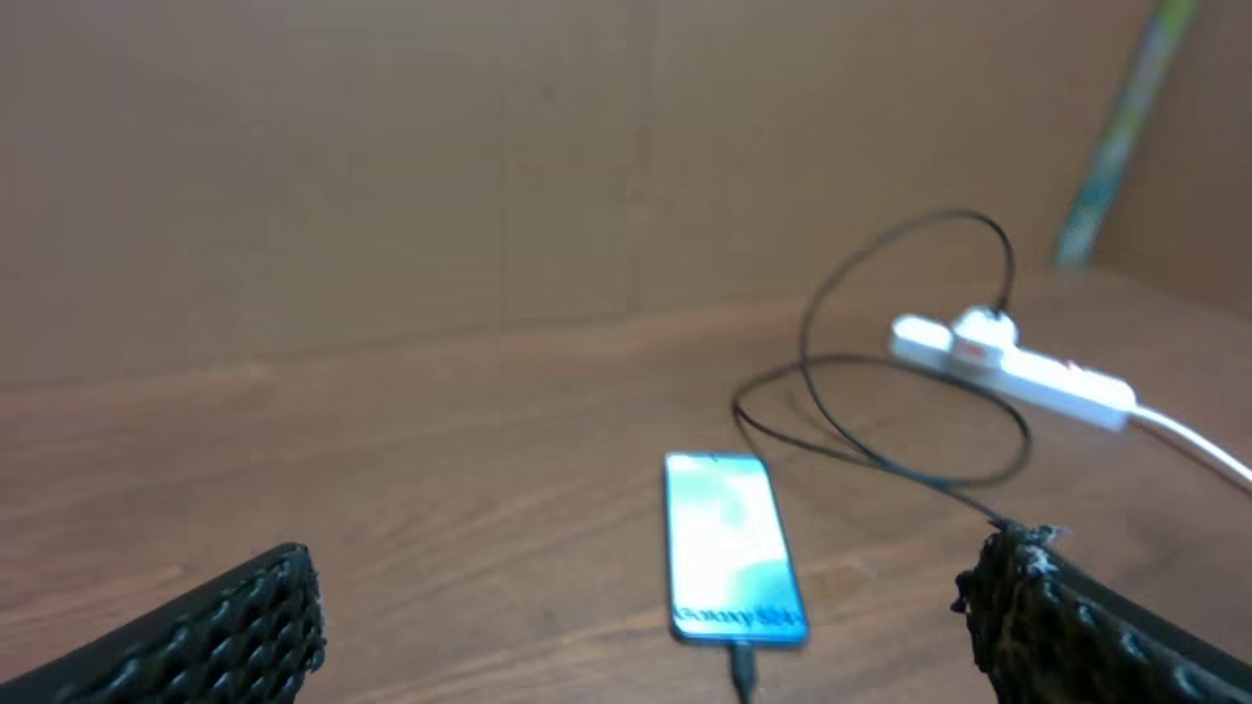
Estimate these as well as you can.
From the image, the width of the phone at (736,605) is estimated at 7.5cm.
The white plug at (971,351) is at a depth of 59.2cm.
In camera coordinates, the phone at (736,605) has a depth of 36.1cm.
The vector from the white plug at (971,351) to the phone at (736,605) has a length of 37.7cm.
